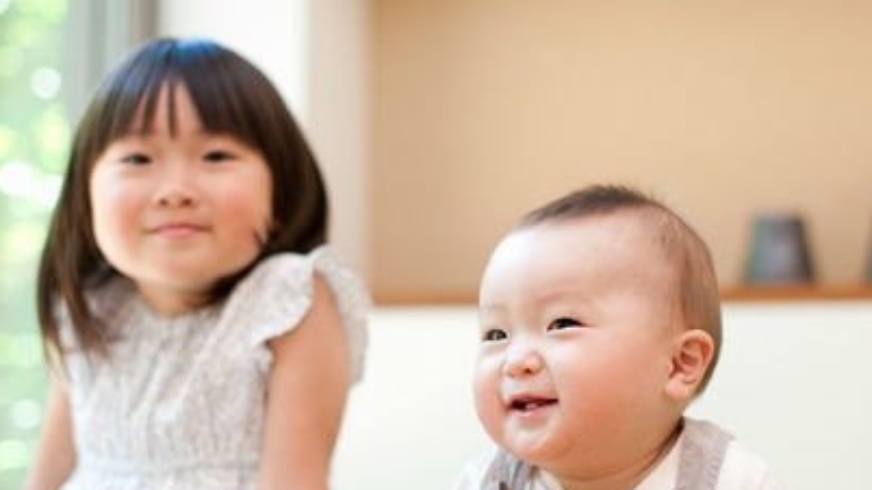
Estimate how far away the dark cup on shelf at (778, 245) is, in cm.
227.5
